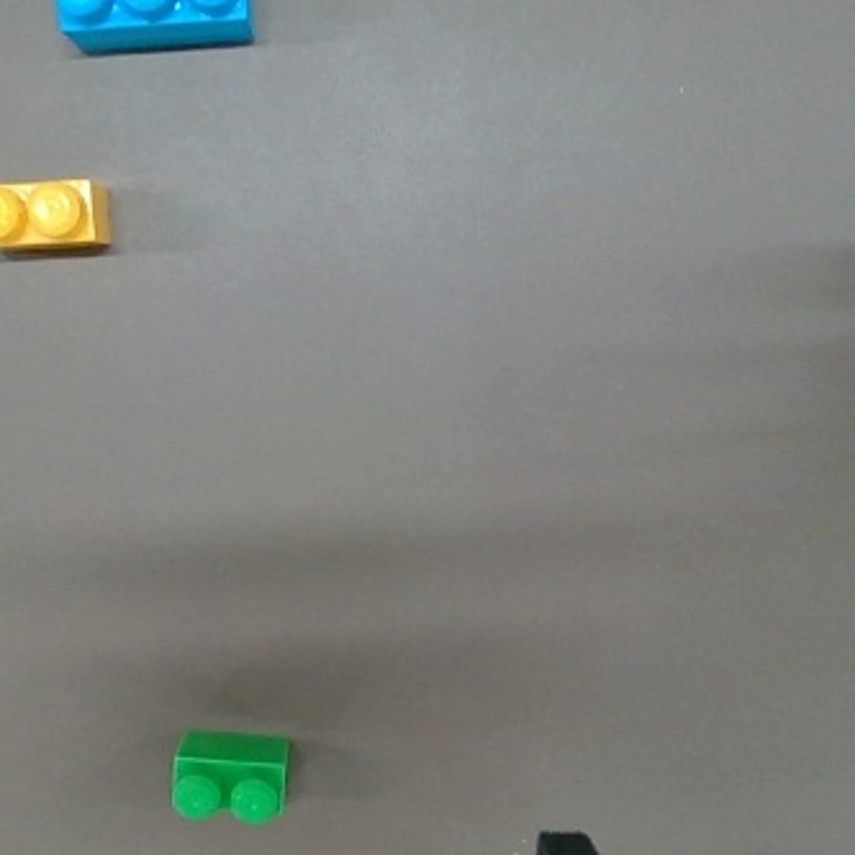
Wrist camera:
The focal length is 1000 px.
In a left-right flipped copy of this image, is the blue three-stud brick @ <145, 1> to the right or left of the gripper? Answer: Right.
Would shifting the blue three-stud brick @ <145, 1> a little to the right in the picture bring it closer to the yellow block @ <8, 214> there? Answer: No.
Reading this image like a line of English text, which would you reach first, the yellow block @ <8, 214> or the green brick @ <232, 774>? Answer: The yellow block.
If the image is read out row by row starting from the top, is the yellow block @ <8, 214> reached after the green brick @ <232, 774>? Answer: No.
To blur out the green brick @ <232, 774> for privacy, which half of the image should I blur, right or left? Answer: Left.
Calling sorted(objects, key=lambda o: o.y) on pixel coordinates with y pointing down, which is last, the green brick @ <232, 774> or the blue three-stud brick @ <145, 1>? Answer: The green brick.
